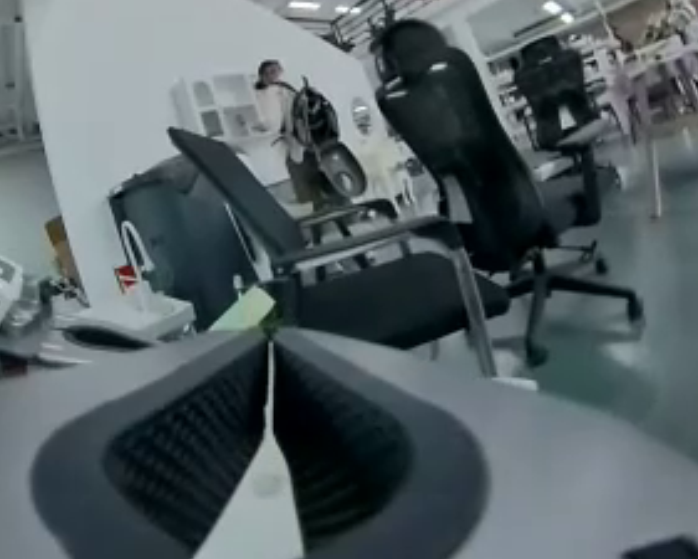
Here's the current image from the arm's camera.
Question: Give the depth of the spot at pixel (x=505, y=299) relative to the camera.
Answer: approx. 80.9 cm

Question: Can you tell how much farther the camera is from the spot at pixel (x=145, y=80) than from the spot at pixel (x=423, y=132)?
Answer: approx. 116.4 cm

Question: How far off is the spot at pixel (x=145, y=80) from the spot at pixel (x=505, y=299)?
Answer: approx. 282.4 cm

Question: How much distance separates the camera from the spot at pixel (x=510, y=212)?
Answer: approx. 107.4 cm

